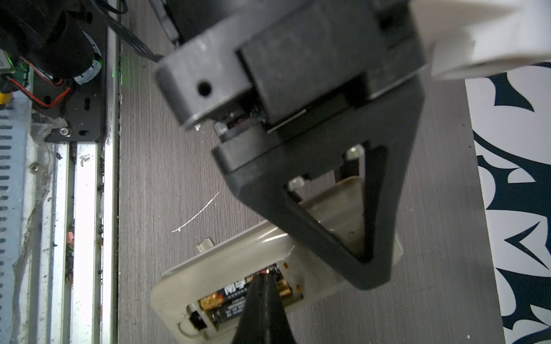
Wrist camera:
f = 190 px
the white remote control @ (238, 253) range from camera = 9.5 cm
sensor-to-surface at (45, 277) distance = 22.3 cm
direct distance the surface at (184, 205)–the surface at (45, 277) = 16.7 cm
camera-to-surface at (464, 213) distance = 41.5 cm
the surface at (440, 214) distance to camera = 39.6 cm
nearest pick (the surface at (184, 205), the surface at (215, 307)) = the surface at (215, 307)
